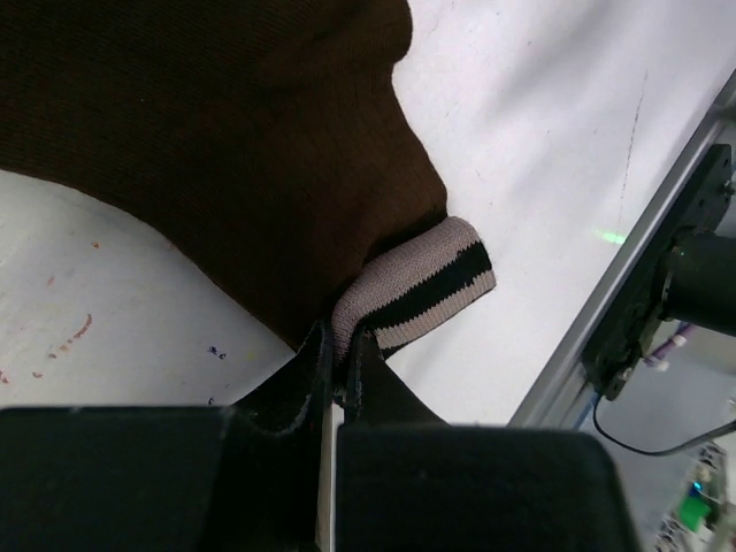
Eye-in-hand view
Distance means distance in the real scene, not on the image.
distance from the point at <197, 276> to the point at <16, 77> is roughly 0.059 m
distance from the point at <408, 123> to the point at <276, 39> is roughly 0.053 m
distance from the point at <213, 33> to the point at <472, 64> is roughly 0.098 m
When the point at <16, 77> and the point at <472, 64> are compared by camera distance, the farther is the point at <472, 64>.
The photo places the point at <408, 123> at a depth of 0.151 m.
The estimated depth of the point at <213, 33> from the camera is 0.107 m.
